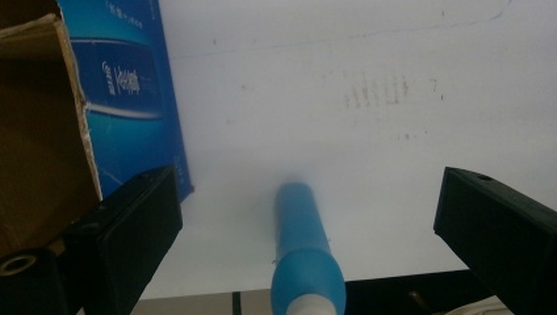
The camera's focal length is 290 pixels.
Question: Find the distance between the surface at (187, 143) and the camera. Tell me briefly.
Answer: 34.4 centimetres from the camera.

Question: Which lies at a shorter distance from the camera: the surface at (486, 229) or the surface at (537, 62)? Answer in a sentence.
Answer: The surface at (486, 229) is closer.

Question: At what distance from the camera does the surface at (281, 36) appear? Tell me briefly.
Answer: Depth: 32.4 centimetres.

Question: Tell me the distance from the viewpoint to the surface at (284, 232). Tell me briefly.
Answer: Close to 23.1 centimetres.

Question: Not the pixel distance, the real one: how far is the surface at (174, 271) from the surface at (284, 232)? Answer in a sentence.
Answer: They're about 22.3 centimetres apart.

Question: is the surface at (180, 54) nearer to camera compared to the surface at (174, 271)
Answer: Yep.

Question: how far between the surface at (486, 229) and the surface at (187, 143)
Answer in a sentence.
Answer: I get 31.7 centimetres.

